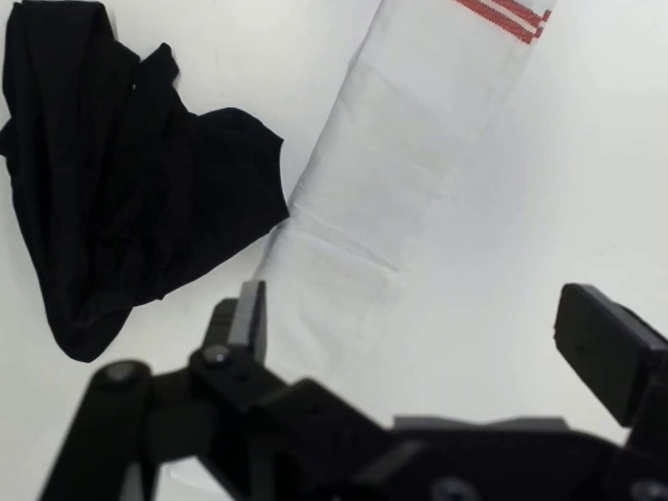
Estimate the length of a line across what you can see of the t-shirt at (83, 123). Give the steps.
Real size ≈ 25.8 cm
Edge pixels: (8, 20), (196, 278)
Apparent size = sqrt((196 - 8)^2 + (278 - 20)^2) = 319 px
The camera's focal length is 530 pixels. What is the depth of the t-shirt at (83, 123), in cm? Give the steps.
Depth = focal length * real size / apparent size = 530 * 25.8 / 319 = 42.9 cm
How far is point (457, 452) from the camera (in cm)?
9.0
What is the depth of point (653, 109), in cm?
49.1
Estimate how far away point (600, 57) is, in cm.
47.7
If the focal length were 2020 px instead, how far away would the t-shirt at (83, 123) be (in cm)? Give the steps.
Depth = focal length * real size / apparent size = 2020 * 25.8 / 319 = 163.4 cm
